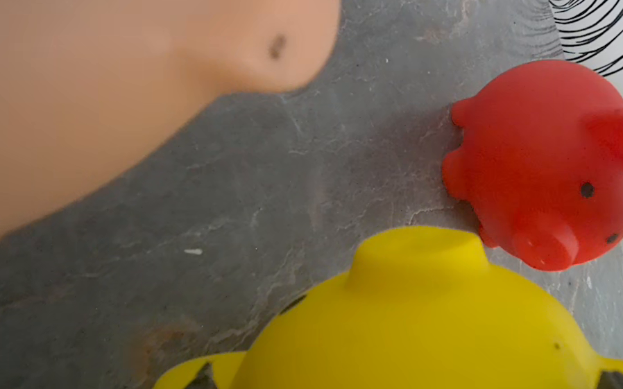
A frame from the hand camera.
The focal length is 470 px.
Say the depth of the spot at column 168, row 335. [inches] Around 5.7 in.
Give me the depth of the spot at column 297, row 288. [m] Roughly 0.179 m from the viewpoint.
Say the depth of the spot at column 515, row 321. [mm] The depth is 93 mm.
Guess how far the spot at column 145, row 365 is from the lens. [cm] Somewhere near 14.0 cm.
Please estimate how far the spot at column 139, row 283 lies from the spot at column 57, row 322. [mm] I get 20 mm.
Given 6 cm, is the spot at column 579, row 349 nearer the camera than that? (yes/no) no
